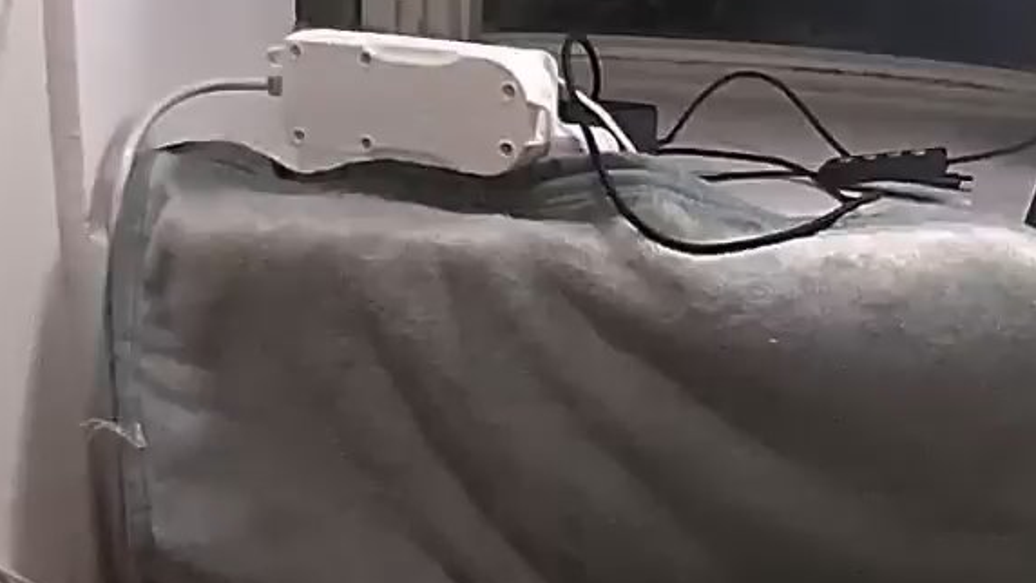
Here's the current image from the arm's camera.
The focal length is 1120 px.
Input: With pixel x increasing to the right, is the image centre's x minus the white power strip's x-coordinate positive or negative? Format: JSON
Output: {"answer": "positive"}
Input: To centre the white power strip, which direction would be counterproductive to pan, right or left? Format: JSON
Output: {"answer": "right"}
